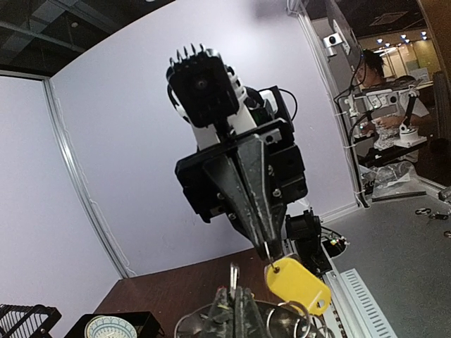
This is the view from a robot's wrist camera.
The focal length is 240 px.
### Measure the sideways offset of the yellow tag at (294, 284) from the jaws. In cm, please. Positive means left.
-3

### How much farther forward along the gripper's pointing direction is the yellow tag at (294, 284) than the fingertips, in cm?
2

